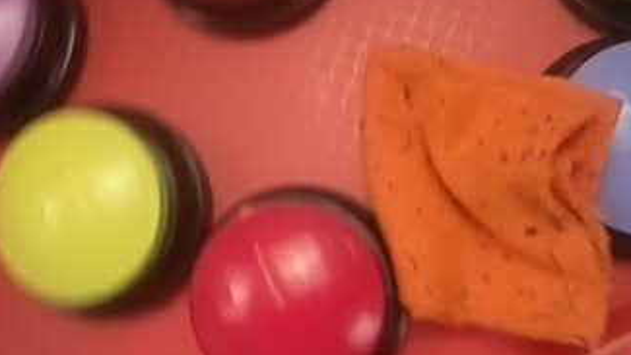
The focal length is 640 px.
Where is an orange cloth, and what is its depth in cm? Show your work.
Location: (482, 158)
Edge pixels: (480, 325), (495, 67)
Size in pixels = √((495 − 480)² + (325 − 67)²) = 258 px
Physical size ≈ 9.7 cm
Depth = focal length × physical size / size in pixels = 640 × 9.7 / 258 = 24.1 cm
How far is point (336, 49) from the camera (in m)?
0.272
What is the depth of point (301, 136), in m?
0.271
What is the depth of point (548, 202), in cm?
21.4
